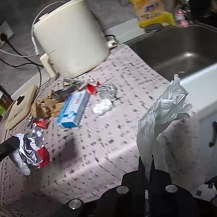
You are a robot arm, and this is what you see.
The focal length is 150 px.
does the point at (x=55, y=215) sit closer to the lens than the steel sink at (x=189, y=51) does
Yep.

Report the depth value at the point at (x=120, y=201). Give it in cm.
Close to 6.8cm.

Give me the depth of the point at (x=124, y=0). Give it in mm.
About 582mm from the camera.

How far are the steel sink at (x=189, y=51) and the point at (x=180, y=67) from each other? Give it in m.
0.089m

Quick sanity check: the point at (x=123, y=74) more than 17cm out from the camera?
Yep.

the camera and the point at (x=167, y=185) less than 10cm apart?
Yep.

